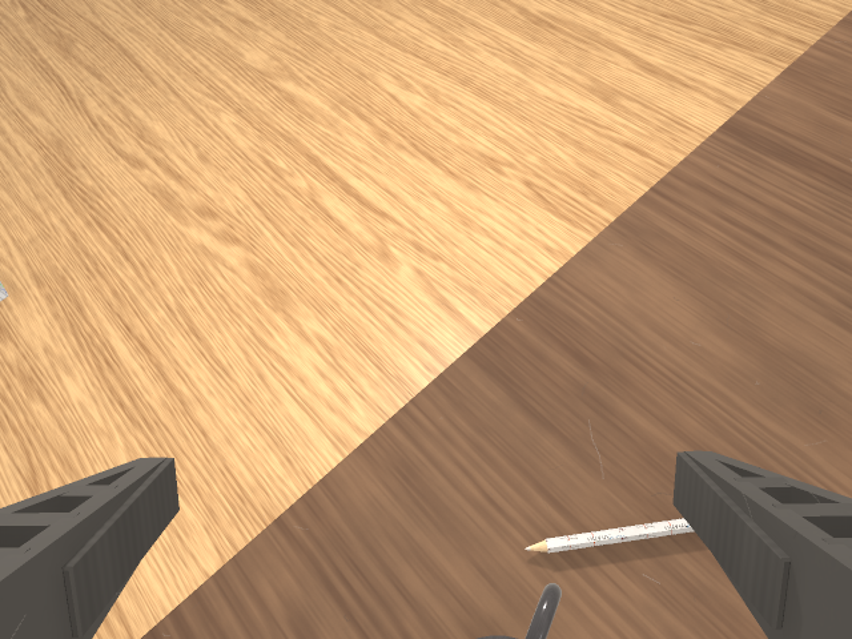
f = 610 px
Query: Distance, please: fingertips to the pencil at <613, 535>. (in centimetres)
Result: 33.3 centimetres from the fingertips.
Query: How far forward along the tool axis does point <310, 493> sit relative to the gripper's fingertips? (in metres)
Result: About 0.313 metres, forward only.
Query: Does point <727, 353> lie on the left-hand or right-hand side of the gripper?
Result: I'd say right.
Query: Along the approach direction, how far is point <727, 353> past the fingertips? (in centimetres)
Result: Looks like 34.3 centimetres.
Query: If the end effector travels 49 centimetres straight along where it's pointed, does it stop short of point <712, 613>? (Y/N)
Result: N
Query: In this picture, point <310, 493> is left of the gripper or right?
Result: Left, judging by the image.
